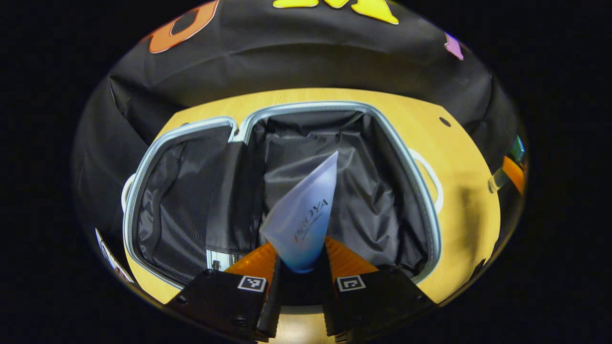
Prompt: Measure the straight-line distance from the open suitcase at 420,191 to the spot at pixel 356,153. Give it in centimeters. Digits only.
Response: 12.5

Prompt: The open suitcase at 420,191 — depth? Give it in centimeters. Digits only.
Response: 13.2

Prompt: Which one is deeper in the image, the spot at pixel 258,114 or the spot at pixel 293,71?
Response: spot at pixel 293,71

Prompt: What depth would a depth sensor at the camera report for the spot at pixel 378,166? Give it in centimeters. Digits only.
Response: 20.6

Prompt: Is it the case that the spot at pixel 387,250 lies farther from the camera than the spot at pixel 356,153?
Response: Nope

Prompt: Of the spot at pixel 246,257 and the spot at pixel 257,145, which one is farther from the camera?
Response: spot at pixel 257,145

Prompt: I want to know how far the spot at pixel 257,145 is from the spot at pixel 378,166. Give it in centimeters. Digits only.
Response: 18.2

